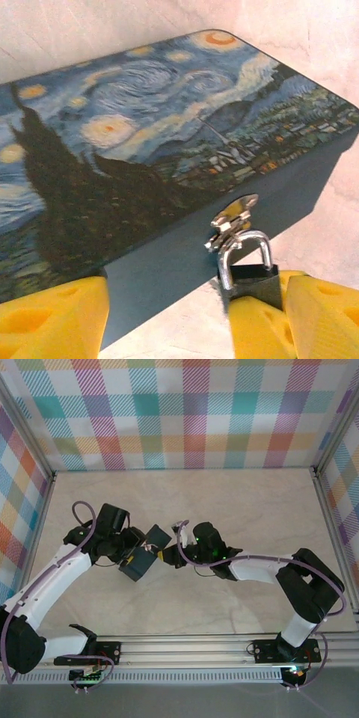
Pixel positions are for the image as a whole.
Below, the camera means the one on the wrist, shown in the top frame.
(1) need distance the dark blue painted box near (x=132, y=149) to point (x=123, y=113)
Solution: Close to 3 centimetres.
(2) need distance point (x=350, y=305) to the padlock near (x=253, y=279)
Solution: Close to 8 centimetres.
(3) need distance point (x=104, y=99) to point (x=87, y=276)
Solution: Close to 9 centimetres.
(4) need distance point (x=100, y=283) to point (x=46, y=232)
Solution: Close to 3 centimetres.
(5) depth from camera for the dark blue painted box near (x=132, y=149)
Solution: I'd estimate 13 centimetres.
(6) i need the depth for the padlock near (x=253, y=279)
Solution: About 14 centimetres from the camera.
